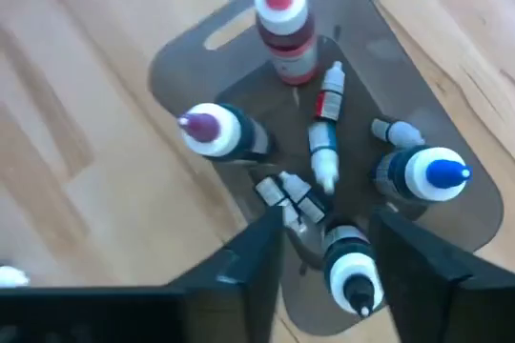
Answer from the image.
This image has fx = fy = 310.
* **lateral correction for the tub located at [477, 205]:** right
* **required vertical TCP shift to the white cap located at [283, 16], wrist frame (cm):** up: 7
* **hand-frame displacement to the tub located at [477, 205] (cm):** right: 13; down: 6; forward: 13
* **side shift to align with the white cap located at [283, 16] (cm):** left: 2
